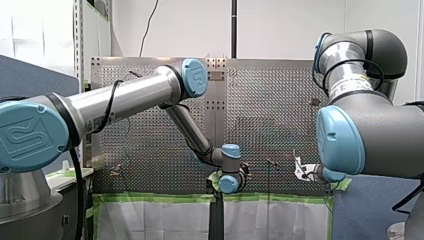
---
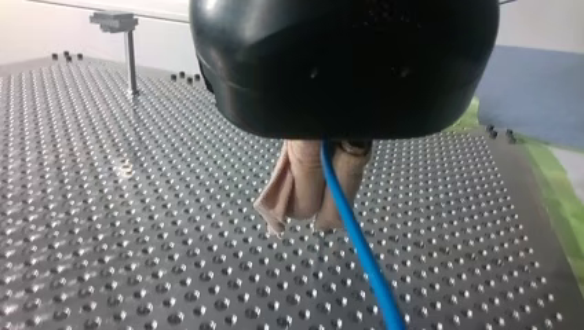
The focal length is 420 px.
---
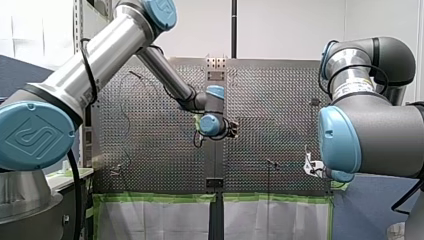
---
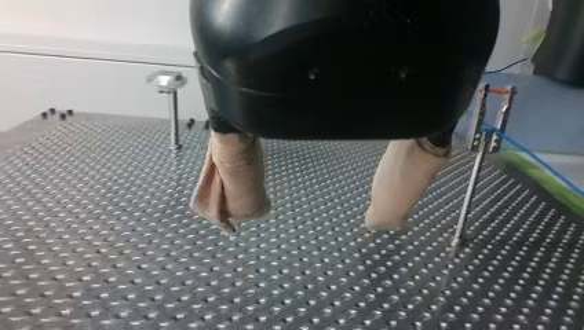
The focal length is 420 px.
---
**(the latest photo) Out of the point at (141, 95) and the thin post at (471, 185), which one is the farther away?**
the point at (141, 95)

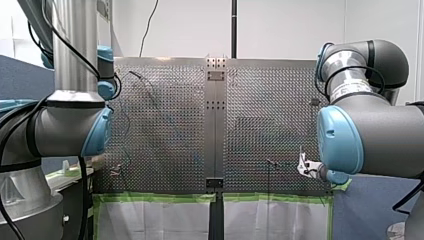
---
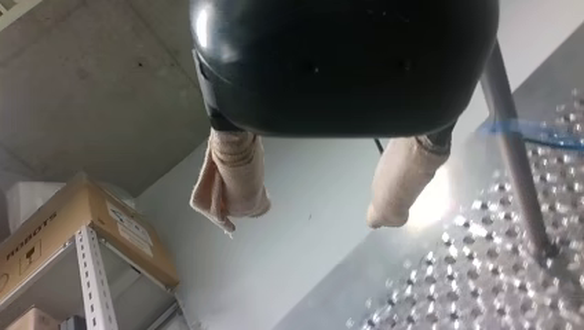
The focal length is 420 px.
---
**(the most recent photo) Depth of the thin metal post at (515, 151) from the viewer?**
9 inches

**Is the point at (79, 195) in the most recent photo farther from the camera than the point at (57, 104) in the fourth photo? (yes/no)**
yes

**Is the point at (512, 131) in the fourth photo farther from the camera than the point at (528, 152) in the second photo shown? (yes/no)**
yes

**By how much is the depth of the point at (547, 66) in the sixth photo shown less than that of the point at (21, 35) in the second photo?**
36 inches

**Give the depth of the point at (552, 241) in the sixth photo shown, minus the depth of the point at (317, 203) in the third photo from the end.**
-9 inches

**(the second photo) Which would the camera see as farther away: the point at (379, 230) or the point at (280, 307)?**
the point at (379, 230)

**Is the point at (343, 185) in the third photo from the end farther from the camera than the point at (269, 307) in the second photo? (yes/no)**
yes

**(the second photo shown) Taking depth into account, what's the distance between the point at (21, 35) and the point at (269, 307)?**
57 inches

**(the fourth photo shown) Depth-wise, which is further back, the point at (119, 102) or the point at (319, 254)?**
the point at (119, 102)

